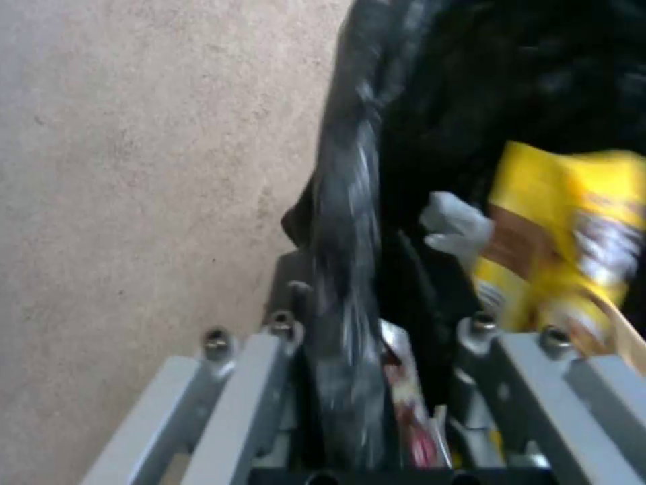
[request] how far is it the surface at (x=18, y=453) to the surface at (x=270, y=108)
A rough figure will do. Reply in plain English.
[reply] The surface at (x=18, y=453) and the surface at (x=270, y=108) are 15 in apart.
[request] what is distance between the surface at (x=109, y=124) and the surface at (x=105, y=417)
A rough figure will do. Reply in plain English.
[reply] Straight-line distance, the surface at (x=109, y=124) to the surface at (x=105, y=417): 10 in.
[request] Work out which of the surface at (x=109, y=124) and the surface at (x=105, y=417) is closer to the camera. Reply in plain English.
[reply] In the depth comparison of the surface at (x=109, y=124) and the surface at (x=105, y=417), the closer one is the surface at (x=105, y=417).
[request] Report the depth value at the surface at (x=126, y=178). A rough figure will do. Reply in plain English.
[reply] From where the picture was taken, the surface at (x=126, y=178) is about 15 in away.
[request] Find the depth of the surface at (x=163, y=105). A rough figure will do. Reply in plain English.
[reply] Relative to the camera, the surface at (x=163, y=105) sits at a depth of 16 in.
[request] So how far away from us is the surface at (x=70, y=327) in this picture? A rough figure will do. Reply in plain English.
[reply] The surface at (x=70, y=327) sits 13 in from the camera.
